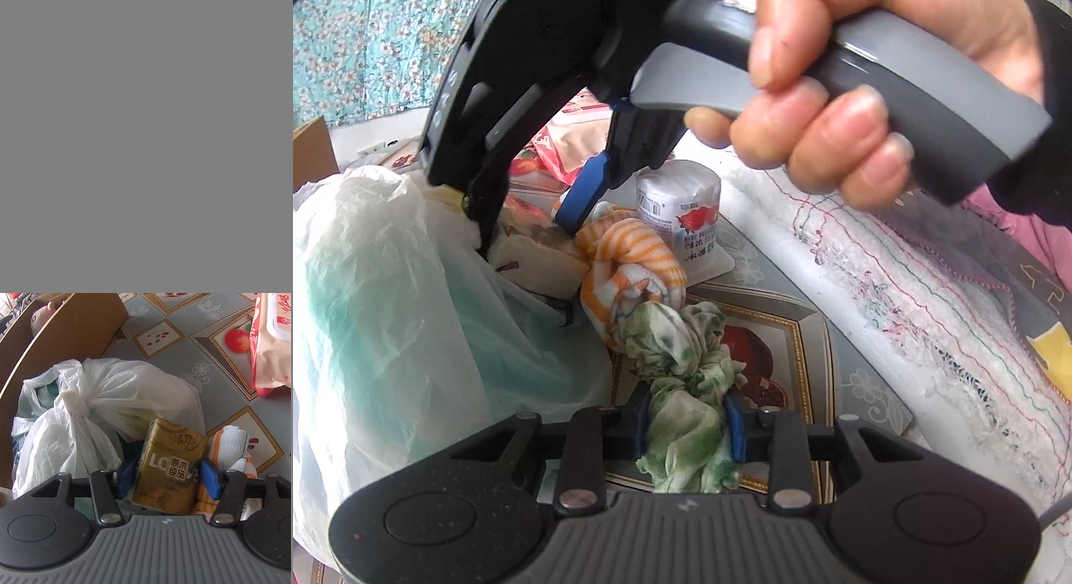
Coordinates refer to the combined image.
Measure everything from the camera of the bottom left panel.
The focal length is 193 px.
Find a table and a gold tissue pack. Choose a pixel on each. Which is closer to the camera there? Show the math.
Table: at (216, 383), depth ≈ 23.3 cm
Gold tissue pack: at (169, 466), depth ≈ 13.5 cm
Compare the depths: 13.5 < 23.3
Closer to the camera: gold tissue pack
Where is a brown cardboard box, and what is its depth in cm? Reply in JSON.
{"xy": [67, 337], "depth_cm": 24.4}
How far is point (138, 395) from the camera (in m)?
0.171
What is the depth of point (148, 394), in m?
0.174
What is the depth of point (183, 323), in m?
0.297
